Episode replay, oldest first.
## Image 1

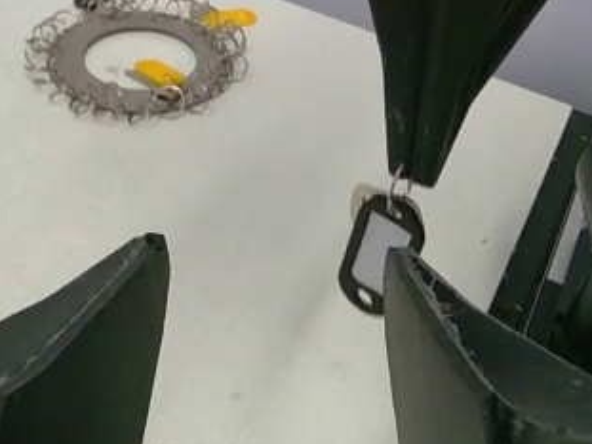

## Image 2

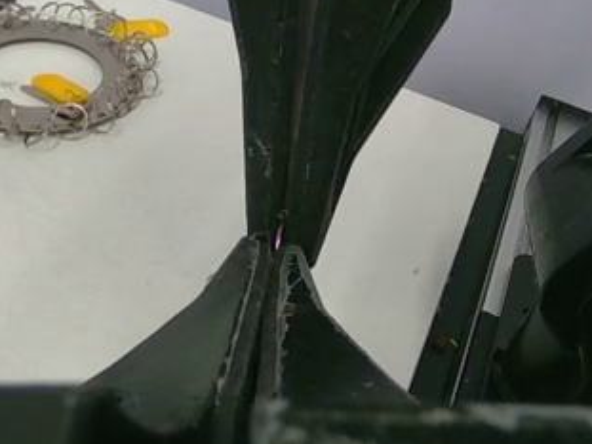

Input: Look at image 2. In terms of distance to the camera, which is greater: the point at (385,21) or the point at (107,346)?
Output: When the point at (385,21) and the point at (107,346) are compared by camera distance, the farther is the point at (107,346).
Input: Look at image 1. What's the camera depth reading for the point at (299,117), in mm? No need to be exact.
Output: The estimated depth of the point at (299,117) from the camera is 542 millimeters.
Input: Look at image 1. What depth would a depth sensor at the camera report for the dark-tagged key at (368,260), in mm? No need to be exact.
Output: The distance from the camera to the dark-tagged key at (368,260) is 224 millimeters.
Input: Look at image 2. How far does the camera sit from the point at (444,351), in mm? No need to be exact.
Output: Along the camera's viewing axis, the point at (444,351) is 406 millimeters out.
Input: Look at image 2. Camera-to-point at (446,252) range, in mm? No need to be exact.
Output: Relative to the camera, the point at (446,252) sits at a depth of 460 millimeters.
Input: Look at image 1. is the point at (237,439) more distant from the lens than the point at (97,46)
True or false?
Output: false
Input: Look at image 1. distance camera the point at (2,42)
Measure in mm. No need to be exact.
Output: Measured from the camera, the point at (2,42) is 565 millimeters away.
